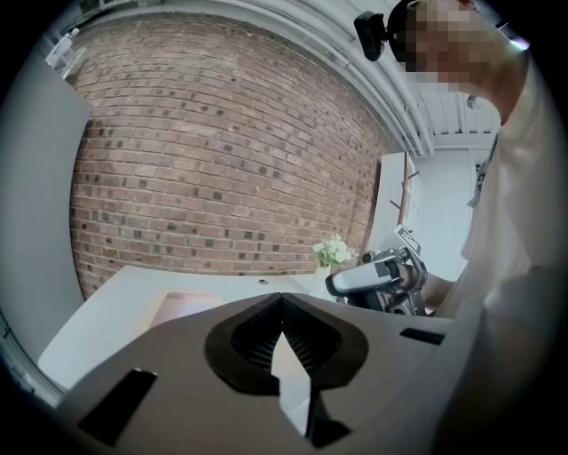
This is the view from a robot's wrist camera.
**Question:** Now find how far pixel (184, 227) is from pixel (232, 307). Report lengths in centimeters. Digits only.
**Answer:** 64.0

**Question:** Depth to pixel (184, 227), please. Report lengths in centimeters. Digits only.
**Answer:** 55.0

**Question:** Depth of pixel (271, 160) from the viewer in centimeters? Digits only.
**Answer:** 68.6

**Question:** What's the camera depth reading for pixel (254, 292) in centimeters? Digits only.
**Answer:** 58.2

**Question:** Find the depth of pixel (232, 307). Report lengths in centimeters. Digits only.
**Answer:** 8.1

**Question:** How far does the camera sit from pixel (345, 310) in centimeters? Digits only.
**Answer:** 7.4

